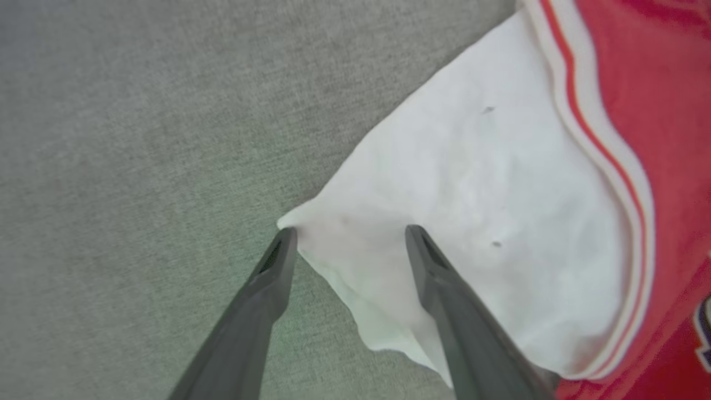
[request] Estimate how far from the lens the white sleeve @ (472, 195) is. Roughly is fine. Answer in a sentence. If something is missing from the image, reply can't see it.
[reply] I'd say 10 cm.
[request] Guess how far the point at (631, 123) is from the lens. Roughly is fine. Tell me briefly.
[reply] About 10 cm.
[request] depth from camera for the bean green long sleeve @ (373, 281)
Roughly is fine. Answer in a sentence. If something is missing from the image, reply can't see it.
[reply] can't see it
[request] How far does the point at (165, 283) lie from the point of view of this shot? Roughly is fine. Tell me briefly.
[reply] 12 cm or so.
